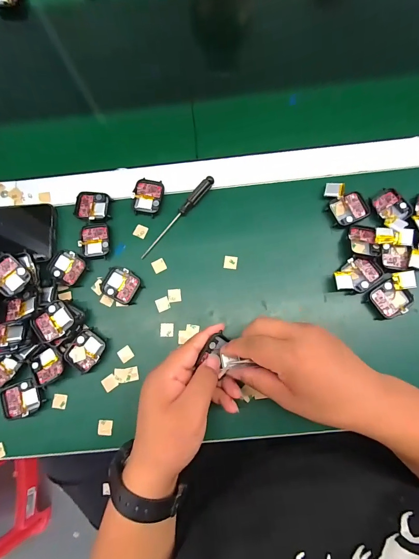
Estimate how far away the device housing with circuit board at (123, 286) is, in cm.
35.6
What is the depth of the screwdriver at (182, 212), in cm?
36.7
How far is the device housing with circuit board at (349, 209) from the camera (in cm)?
35.9
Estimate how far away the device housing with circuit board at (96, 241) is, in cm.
36.6
